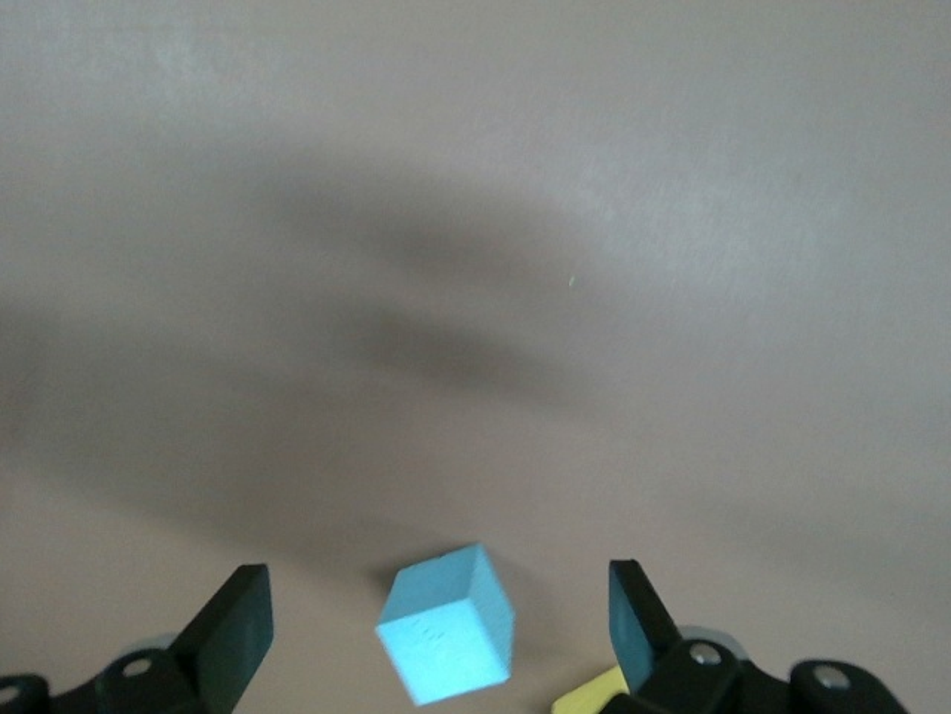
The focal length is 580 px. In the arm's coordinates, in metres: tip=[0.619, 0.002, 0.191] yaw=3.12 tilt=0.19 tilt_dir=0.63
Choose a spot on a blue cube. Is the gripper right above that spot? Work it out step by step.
Blue cube: pixel (448, 621)
Spot straight below the gripper: (504, 386)
Offset right in the image ≈ -0.027 m
Offset up in the image ≈ -0.126 m
Image right, in the arm's axes = (cos(yaw), sin(yaw)) = (cos(3.12), sin(3.12)) = (-1.000, 0.022)
Image up, in the arm's axes = (-sin(yaw), cos(yaw)) = (-0.022, -1.000)
Move = offset right · image right + offset up · image up = -0.027 · (-1.000, 0.022) + (-0.126) · (-0.022, -1.000) = (0.030, 0.125) m
Goal = tip + move = (0.619, 0.002) + (0.030, 0.125) = (0.649, 0.127) m
Distance to move = √(0.030² + 0.125²) = 0.129 m
Lined up (within 0.02 m)? 0.129 ≥ 0.02, so no
